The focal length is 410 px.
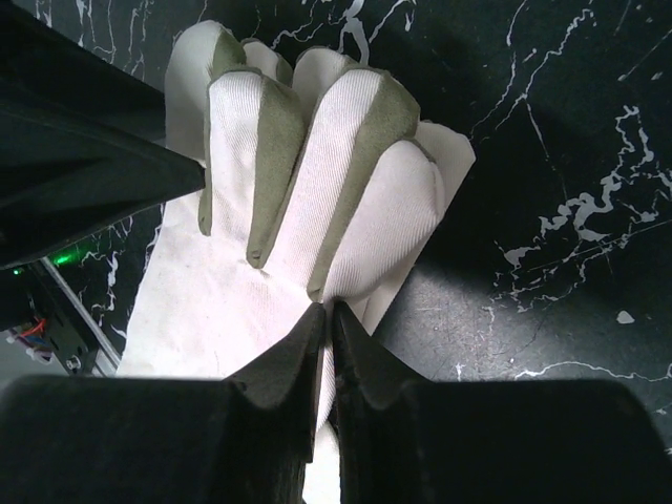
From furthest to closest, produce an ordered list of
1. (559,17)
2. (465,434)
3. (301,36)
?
(301,36) > (559,17) > (465,434)

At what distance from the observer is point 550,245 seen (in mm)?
133

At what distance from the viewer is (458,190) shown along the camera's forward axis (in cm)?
14.5

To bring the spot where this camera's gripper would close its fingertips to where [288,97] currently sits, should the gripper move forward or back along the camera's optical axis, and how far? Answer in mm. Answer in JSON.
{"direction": "back", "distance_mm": 20}

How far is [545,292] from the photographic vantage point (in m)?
0.138

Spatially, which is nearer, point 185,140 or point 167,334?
point 185,140

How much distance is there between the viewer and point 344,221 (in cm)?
14.0

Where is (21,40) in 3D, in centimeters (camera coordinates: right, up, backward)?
(-12.4, 8.5, -16.0)

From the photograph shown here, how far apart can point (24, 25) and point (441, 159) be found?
6.64 inches

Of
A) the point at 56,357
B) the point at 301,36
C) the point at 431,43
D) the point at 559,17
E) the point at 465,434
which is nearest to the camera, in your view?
the point at 465,434

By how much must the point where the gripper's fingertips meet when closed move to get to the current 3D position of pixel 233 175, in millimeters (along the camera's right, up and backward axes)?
(-35, 49, -1)

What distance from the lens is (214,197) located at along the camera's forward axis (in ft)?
0.548

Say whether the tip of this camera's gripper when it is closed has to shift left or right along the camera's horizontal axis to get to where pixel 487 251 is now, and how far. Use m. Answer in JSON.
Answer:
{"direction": "right", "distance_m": 0.056}

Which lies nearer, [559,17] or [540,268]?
[559,17]

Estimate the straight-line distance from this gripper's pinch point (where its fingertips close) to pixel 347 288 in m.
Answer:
0.014

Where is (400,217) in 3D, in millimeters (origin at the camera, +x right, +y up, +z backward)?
(19, 11, -121)

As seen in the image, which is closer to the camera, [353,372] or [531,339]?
[353,372]

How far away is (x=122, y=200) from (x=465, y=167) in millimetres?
128

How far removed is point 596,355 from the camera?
0.134 m

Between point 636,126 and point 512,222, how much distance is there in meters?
0.042

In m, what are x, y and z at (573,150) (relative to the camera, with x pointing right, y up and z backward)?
(0.071, 0.032, -0.122)

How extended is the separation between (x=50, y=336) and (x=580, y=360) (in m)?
0.426

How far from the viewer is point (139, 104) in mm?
191

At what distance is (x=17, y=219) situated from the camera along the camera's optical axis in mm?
145

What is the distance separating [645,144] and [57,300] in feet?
1.351

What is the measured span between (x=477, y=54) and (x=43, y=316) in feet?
1.350

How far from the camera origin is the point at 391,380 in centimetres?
7.8
